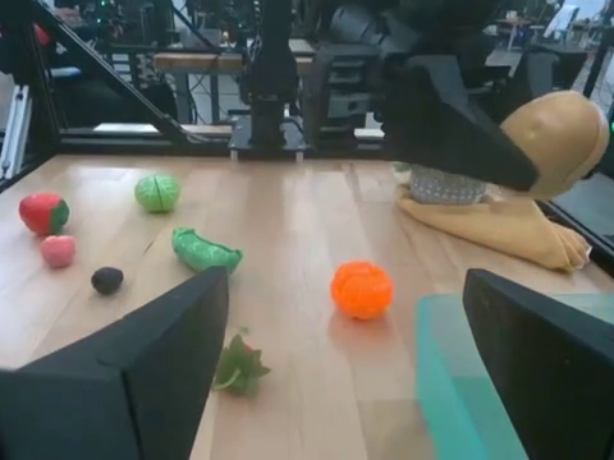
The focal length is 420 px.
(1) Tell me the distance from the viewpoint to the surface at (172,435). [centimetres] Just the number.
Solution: 7.6
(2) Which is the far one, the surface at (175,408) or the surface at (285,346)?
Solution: surface at (285,346)
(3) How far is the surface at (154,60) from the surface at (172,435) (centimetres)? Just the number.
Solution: 204.4
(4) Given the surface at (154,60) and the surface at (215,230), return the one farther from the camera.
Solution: surface at (154,60)
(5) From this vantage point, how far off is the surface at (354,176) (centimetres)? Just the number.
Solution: 64.2
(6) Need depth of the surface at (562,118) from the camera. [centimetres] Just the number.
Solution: 18.9
